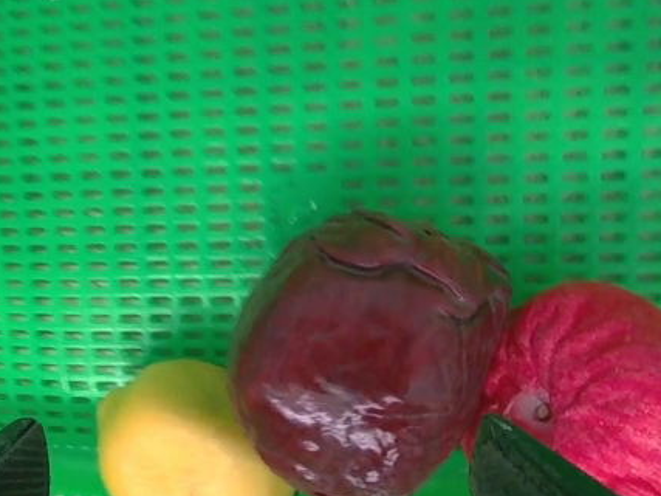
Would the orange-yellow pear be on the right or left hand side of a person looking over the camera's shoulder?
(A) right (B) left
(B)
Swinging the camera to the left, is the green basket at <56, 89> lost from view earlier or later than the middle of the current shot?
(A) later (B) earlier
(A)
If this photo were rotated a quarter turn clockwise, would the orange-yellow pear end up below or above the red fruit at <369, 332>?
(A) below (B) above
(B)
